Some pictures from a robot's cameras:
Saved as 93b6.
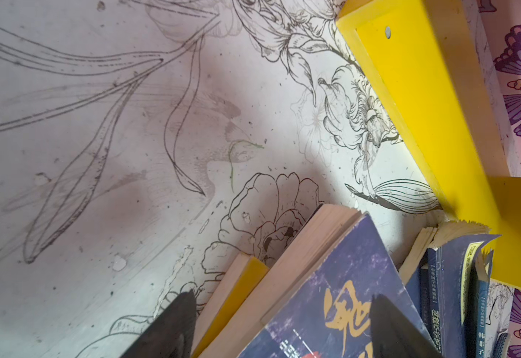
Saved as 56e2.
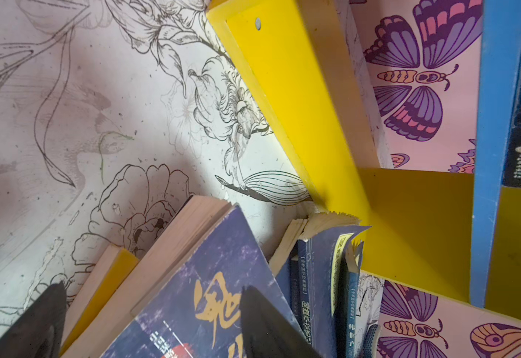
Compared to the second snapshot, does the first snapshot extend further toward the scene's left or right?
Left
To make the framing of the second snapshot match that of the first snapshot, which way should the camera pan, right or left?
Left
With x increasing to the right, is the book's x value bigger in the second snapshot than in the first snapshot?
No
